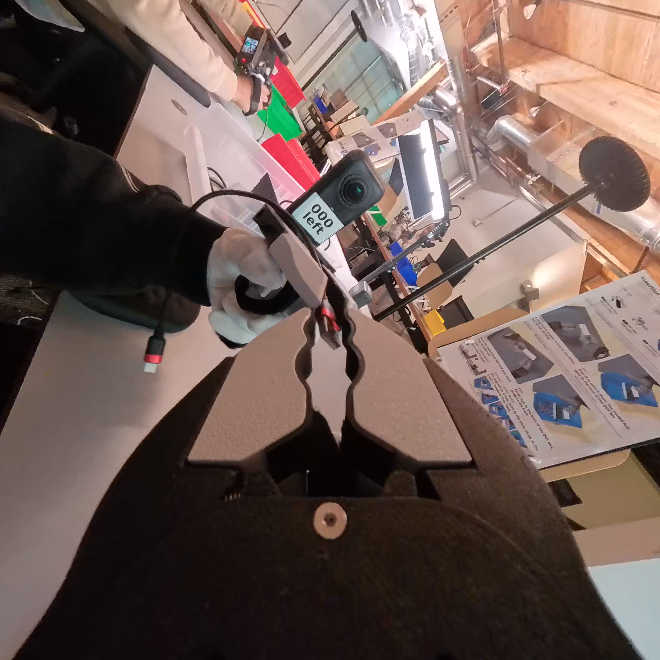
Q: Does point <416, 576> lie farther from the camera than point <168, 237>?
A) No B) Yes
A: A) No
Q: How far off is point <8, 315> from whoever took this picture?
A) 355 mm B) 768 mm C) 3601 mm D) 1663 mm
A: B) 768 mm
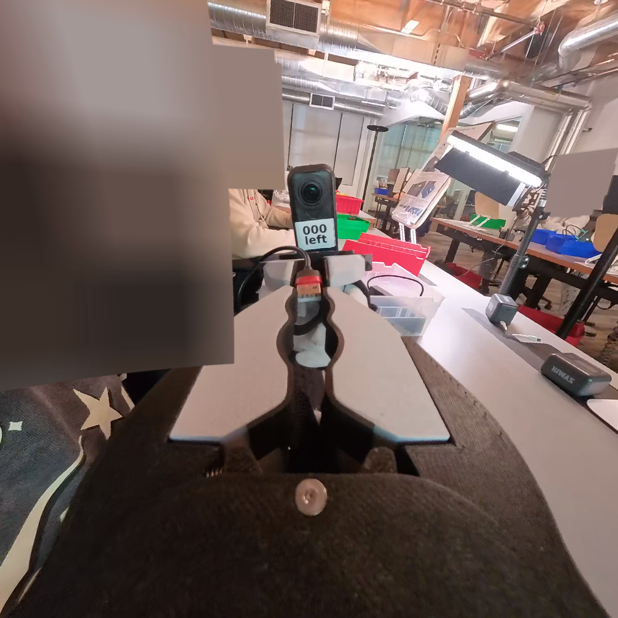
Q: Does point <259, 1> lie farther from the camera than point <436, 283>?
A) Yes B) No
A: A) Yes
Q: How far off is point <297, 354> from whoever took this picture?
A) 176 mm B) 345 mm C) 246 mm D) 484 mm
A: C) 246 mm
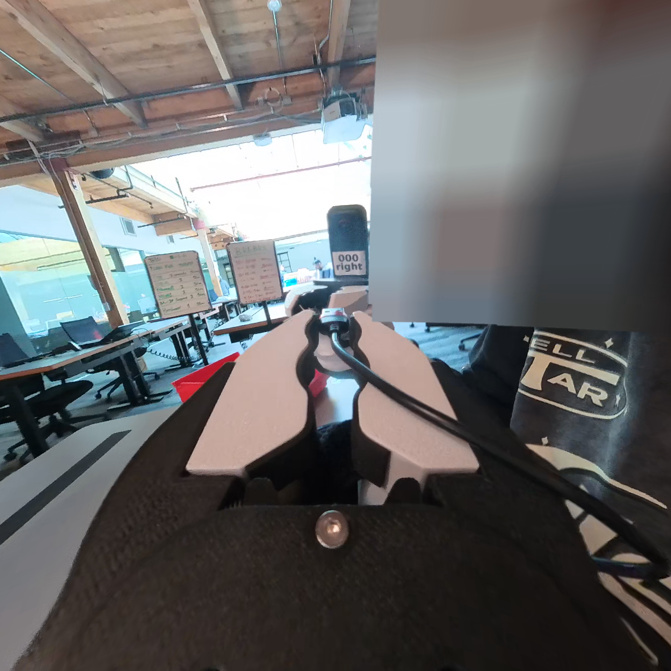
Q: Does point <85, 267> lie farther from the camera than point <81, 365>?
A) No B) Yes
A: B) Yes
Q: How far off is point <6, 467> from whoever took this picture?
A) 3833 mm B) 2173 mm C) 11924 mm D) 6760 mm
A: B) 2173 mm
